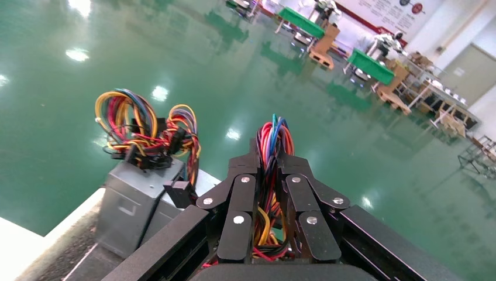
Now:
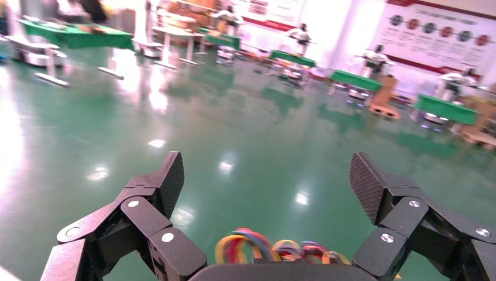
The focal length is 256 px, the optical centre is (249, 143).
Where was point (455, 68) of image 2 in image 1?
[390, 31]
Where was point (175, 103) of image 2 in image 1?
[101, 6]
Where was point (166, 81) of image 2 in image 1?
out of view
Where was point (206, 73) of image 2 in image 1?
out of view
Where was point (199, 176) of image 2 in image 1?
hidden
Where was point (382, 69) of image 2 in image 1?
[329, 17]
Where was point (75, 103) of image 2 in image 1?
out of view
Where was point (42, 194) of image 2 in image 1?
out of view
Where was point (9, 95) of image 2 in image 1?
out of view
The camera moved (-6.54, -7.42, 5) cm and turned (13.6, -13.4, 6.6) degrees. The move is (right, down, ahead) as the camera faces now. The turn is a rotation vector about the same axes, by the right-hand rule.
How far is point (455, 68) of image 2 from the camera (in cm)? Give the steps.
Same point in image 1: (390, 31)
Lens distortion: small
Without the rotation = (390, 31) rotated by (-13.6, 13.4, -6.6) degrees = (451, 66)
Shift in x = 451 − 455 = -4 px, too small to triangulate
Depth by eye ≈ 522.5 cm
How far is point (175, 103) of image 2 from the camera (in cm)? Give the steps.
Same point in image 1: (101, 6)
Lens distortion: small
Without the rotation = (101, 6) rotated by (-13.6, 13.4, -6.6) degrees = (172, 97)
Shift in y = 97 − 103 = -6 px, too small to triangulate
Depth by eye ≈ 313.5 cm
